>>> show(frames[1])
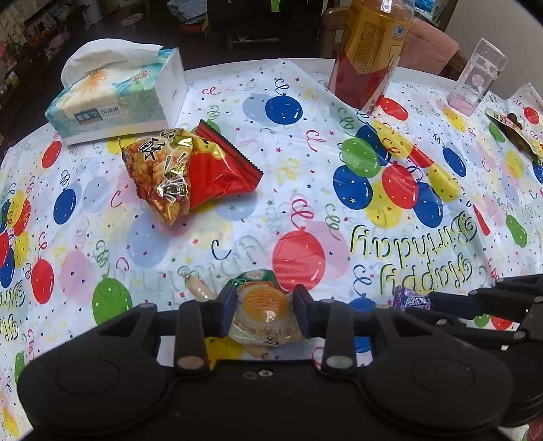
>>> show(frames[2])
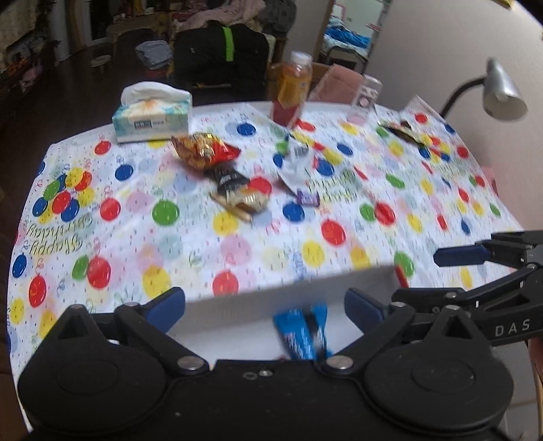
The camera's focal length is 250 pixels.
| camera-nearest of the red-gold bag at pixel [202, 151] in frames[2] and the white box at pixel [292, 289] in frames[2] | The white box |
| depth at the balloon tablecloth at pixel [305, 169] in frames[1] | 23.7cm |
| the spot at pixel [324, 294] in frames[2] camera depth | 29.5cm |
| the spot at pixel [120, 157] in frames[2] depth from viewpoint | 43.5cm |
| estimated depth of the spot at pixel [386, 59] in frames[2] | 92.7cm |
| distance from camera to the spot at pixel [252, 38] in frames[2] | 148.5cm |
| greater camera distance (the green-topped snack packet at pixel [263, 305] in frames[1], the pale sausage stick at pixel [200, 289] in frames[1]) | The pale sausage stick |
